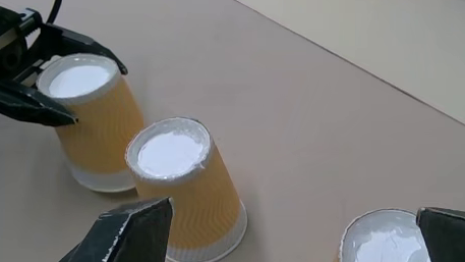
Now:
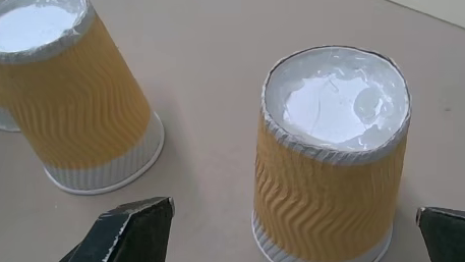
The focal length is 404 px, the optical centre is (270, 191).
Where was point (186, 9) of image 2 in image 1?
[273, 102]
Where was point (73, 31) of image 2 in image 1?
[200, 165]
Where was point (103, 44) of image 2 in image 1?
[218, 167]
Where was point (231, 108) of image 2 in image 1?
[305, 204]
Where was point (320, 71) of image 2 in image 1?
[384, 227]
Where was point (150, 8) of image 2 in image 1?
[243, 97]
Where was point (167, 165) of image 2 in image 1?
[250, 251]
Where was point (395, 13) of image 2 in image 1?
[456, 126]
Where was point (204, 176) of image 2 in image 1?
out of view
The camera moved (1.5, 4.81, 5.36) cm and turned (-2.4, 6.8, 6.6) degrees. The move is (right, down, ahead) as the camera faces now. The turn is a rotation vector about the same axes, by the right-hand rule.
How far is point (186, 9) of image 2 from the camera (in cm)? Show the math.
Same point in image 1: (273, 102)
Lens distortion: small
Without the rotation = (273, 102) rotated by (2.4, -6.8, -6.6) degrees = (213, 86)
Shift in y = 86 - 9 = 77 px
Pixels from centre = 86 - 191 = -105 px
Depth = (focal length × move down - pixels from centre × move ahead) / shift = (404 × 4.81 - (-105) × 5.36) / 77 = (1943.24 - (-562.8)) / 77 = 2506.04 / 77 = 32.5 cm
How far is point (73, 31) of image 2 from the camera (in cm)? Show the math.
Same point in image 1: (200, 165)
Lens distortion: small
Without the rotation = (200, 165) rotated by (2.4, -6.8, -6.6) degrees = (145, 158)
Shift in y = 158 - 31 = 127 px
Pixels from centre = 158 - 191 = -33 px
Depth = (focal length × move down - pixels from centre × move ahead) / shift = (404 × 4.81 - (-33) × 5.36) / 127 = (1943.24 - (-176.88)) / 127 = 2120.12 / 127 = 16.7 cm
